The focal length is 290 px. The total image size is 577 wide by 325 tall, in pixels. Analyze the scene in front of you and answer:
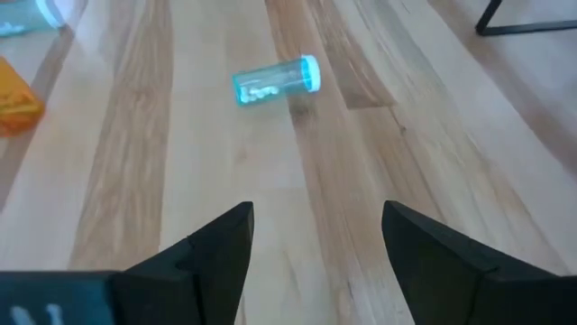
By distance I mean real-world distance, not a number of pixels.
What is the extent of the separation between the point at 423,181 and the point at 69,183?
0.731 ft

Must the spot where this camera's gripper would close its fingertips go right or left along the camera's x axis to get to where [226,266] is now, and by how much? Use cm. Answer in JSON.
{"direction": "left", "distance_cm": 2.7}

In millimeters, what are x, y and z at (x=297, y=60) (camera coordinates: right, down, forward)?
(3, -77, 218)

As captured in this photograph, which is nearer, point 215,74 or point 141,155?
point 141,155

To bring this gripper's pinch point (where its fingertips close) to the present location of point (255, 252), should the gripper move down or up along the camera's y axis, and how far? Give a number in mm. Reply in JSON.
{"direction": "down", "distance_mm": 30}

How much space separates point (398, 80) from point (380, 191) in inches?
4.31

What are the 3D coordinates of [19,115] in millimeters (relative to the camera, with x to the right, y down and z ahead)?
(-185, -33, 195)

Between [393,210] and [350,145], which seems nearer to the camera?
[393,210]

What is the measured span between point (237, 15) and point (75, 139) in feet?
0.604

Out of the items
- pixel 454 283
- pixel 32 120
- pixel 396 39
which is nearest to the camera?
pixel 454 283

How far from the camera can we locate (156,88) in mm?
228

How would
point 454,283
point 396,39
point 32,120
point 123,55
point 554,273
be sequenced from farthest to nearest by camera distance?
point 396,39 → point 123,55 → point 32,120 → point 554,273 → point 454,283

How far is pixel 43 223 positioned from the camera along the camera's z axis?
0.164 meters

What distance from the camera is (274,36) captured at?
27.1 centimetres

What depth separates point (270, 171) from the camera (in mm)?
189

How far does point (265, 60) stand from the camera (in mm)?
251

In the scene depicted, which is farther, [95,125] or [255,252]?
[95,125]

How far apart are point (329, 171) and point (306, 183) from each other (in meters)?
0.017

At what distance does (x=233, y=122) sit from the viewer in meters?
0.211

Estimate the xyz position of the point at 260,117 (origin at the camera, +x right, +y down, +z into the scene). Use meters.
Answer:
(-0.024, -0.034, 0.214)

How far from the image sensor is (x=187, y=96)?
22.4 centimetres

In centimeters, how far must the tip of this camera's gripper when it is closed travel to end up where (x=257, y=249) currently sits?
6.6

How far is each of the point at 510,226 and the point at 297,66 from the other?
6.84 inches

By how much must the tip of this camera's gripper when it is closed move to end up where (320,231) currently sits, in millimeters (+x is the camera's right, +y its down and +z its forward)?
(5, 20, 58)

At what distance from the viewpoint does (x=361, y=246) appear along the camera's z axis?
16.4 centimetres

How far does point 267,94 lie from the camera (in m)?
0.221

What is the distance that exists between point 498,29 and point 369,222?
10.14 inches
